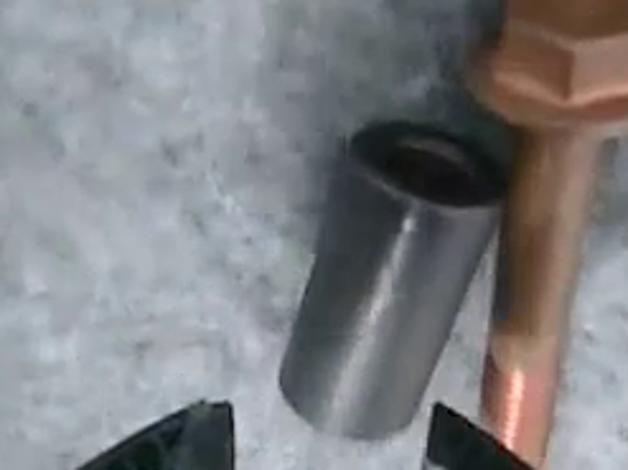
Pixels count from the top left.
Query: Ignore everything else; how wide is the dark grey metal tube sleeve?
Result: 17mm.
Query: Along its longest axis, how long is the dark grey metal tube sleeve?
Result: 39mm.
